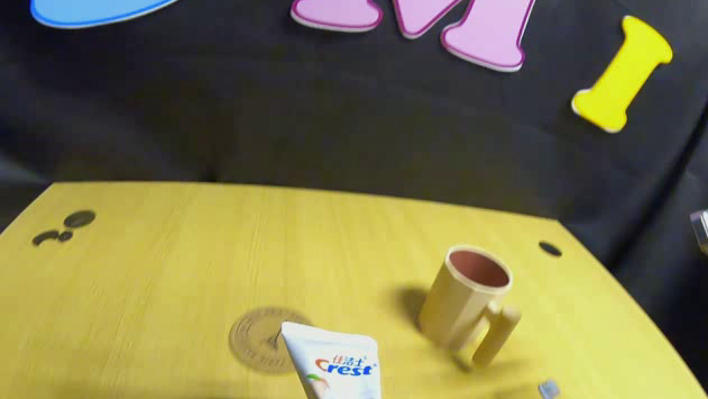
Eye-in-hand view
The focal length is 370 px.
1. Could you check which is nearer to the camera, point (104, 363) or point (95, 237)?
Point (104, 363).
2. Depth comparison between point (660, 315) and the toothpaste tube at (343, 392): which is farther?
Point (660, 315).
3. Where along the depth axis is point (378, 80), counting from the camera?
509 mm.
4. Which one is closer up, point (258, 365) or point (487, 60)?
Point (258, 365).
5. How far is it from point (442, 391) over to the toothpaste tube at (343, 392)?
244 mm.
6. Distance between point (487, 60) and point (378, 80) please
175 mm.
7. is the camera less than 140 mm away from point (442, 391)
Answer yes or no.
No.
